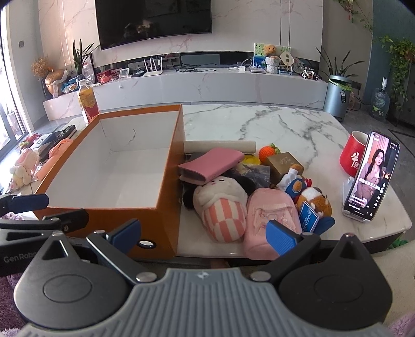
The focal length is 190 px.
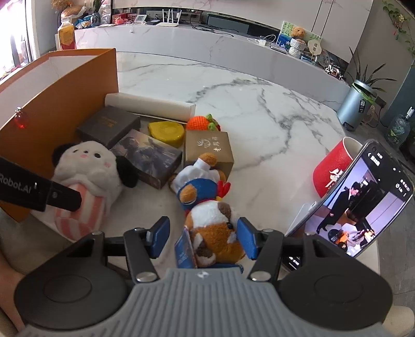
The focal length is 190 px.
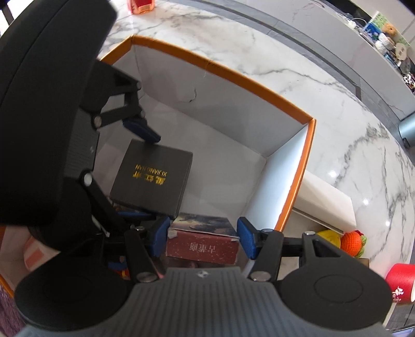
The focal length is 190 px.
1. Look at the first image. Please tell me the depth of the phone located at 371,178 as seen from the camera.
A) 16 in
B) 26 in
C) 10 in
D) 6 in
C
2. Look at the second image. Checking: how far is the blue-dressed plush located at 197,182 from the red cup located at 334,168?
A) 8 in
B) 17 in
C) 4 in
A
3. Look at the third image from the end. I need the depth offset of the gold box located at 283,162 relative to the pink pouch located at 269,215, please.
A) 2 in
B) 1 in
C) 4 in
C
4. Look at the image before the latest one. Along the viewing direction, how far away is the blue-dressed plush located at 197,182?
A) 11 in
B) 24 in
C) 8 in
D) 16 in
C
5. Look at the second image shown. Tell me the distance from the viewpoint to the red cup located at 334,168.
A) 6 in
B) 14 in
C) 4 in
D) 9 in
D
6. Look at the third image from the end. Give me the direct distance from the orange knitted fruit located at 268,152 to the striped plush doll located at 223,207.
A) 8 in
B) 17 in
A
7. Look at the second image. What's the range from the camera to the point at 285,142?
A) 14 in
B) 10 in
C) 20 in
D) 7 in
A
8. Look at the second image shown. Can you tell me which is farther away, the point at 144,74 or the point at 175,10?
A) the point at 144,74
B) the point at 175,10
B
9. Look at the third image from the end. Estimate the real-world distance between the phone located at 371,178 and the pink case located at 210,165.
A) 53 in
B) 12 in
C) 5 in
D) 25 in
B
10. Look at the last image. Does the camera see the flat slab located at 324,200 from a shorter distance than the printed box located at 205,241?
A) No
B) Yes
A
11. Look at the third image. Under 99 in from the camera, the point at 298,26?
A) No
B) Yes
B
